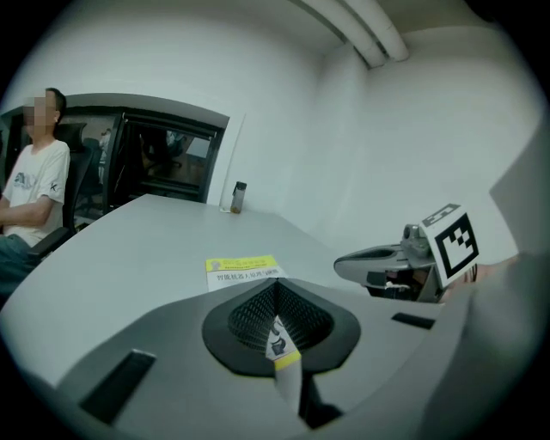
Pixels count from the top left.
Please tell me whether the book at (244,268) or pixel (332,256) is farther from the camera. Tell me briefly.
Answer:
My answer is pixel (332,256).
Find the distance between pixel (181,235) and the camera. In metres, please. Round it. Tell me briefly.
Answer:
Somewhere near 0.37 m.
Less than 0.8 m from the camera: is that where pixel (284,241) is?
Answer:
yep
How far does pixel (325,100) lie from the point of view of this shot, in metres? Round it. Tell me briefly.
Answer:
Roughly 0.81 m from the viewpoint.
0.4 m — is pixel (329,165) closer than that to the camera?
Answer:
nope
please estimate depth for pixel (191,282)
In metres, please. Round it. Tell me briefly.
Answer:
Roughly 0.22 m from the viewpoint.
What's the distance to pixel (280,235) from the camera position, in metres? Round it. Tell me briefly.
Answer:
That's 0.64 m.
